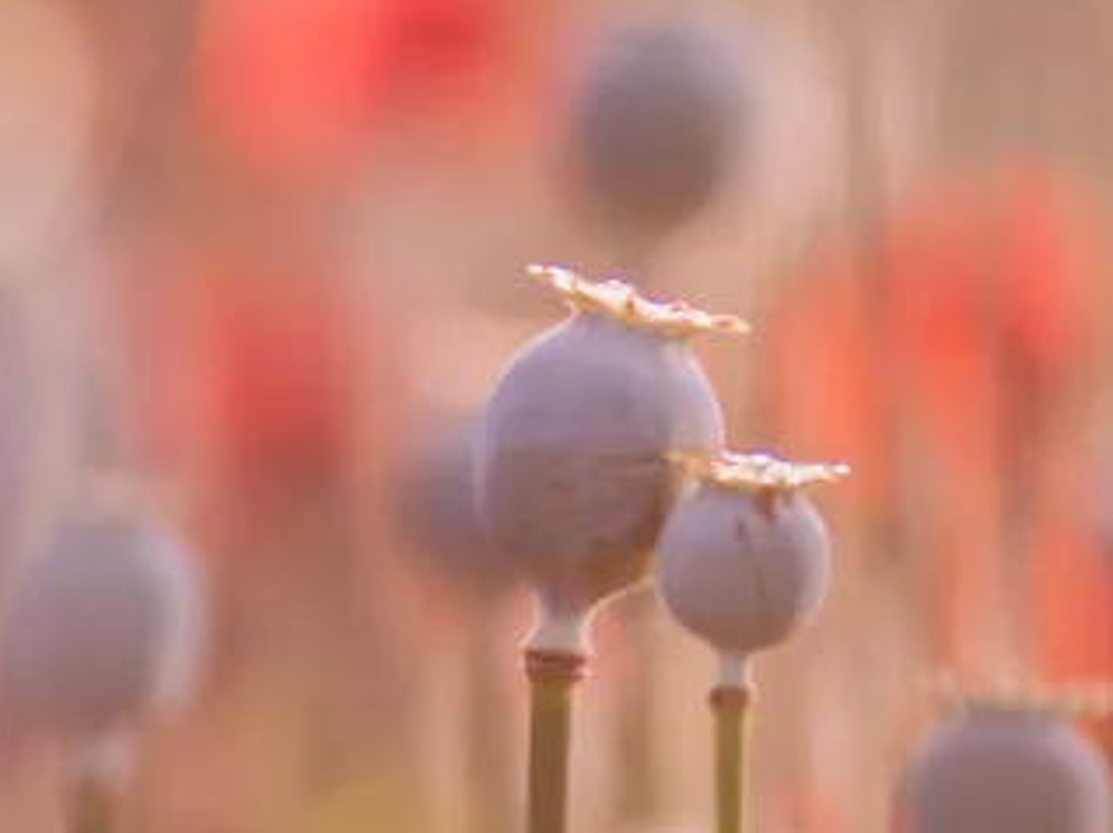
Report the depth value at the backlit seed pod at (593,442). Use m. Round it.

I'd say 0.84 m.

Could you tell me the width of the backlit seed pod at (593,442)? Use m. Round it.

Maybe 0.03 m.

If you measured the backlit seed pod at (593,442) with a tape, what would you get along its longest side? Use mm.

44 mm end to end.

